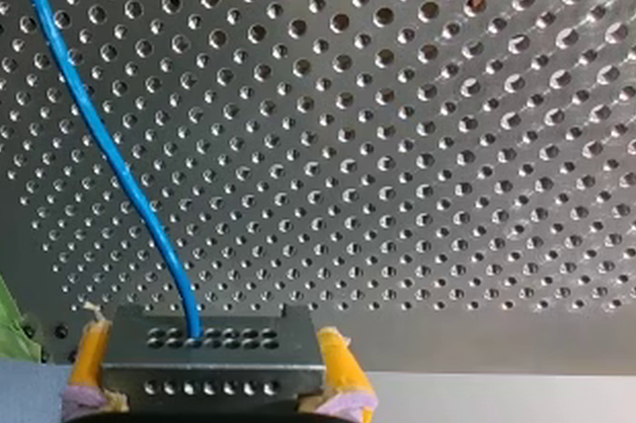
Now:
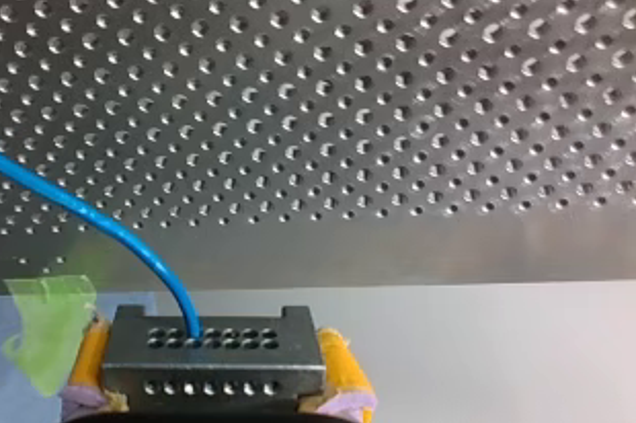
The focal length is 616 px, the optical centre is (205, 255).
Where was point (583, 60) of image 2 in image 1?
out of view
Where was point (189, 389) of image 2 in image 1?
moved
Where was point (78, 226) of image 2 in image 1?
[170, 305]
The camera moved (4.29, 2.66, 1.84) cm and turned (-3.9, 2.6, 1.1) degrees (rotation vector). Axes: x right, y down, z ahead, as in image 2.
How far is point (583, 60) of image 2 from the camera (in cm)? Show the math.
Same point in image 1: out of view, so can't triangulate
Depth by eye ≈ 30.0 cm
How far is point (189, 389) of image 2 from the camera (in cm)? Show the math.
Same point in image 1: it moved, so can't triangulate
Depth by eye ≈ 11.6 cm
